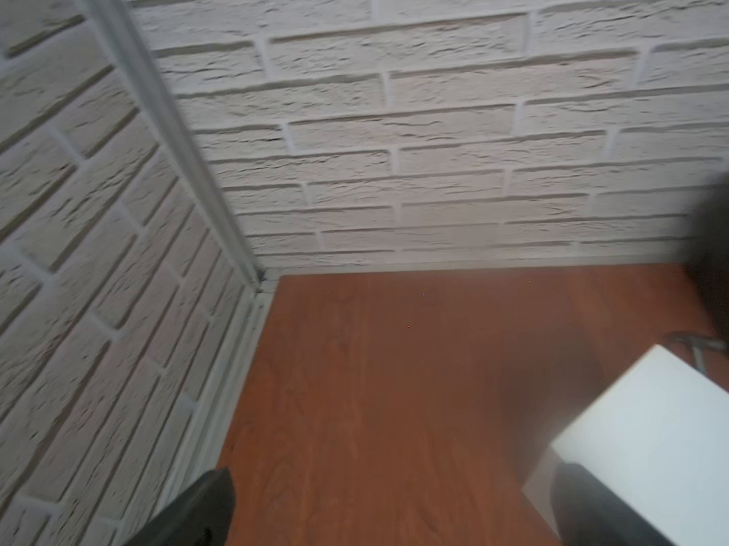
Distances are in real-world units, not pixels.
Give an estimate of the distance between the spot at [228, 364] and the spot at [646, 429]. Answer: approximately 54.1 cm
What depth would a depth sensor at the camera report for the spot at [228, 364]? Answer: approximately 56.4 cm
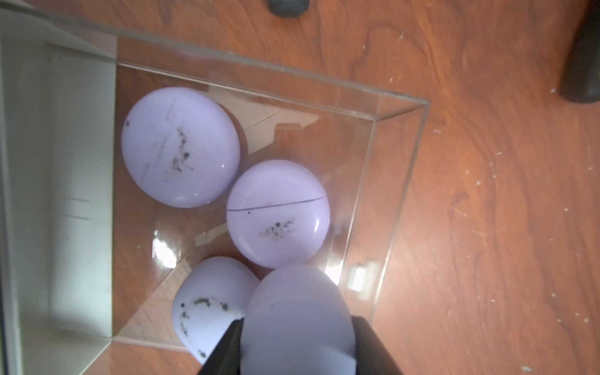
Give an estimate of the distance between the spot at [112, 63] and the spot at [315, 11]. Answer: approximately 10.4 cm
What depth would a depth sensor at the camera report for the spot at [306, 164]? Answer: approximately 12.9 cm
